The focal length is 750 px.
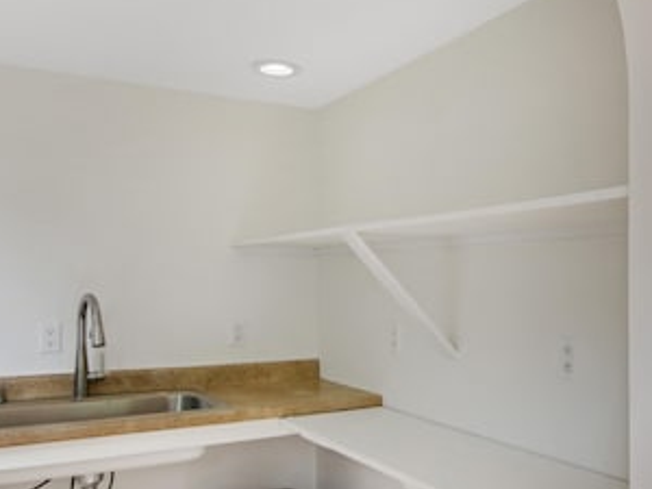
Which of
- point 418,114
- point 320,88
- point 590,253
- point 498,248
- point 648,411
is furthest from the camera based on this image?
point 320,88

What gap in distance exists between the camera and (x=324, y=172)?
3.33m

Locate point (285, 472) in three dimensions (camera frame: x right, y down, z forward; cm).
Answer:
(-16, 96, 320)

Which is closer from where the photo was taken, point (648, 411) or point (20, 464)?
point (648, 411)

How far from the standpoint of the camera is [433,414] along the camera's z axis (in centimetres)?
243

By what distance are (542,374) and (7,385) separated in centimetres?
194

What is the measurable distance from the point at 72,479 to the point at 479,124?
6.36ft

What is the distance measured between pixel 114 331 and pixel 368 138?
1.22 metres

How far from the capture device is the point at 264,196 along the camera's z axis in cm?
331

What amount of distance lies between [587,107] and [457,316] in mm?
822

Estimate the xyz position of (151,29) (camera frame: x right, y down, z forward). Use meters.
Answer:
(-0.52, -0.66, 2.48)

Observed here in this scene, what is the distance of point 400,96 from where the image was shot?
2685 millimetres

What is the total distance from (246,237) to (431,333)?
46.5 inches

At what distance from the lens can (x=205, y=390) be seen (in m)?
3.12

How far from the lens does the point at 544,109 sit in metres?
1.94

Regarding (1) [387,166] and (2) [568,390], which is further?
(1) [387,166]

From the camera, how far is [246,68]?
9.30ft

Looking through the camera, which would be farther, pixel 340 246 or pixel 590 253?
pixel 340 246

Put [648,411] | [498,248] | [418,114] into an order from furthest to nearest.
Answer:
1. [418,114]
2. [498,248]
3. [648,411]

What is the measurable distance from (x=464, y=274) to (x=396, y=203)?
49 cm

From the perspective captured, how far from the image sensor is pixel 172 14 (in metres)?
2.34

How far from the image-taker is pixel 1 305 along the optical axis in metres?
2.92

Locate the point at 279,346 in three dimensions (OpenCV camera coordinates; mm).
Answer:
(-187, 442, 3295)
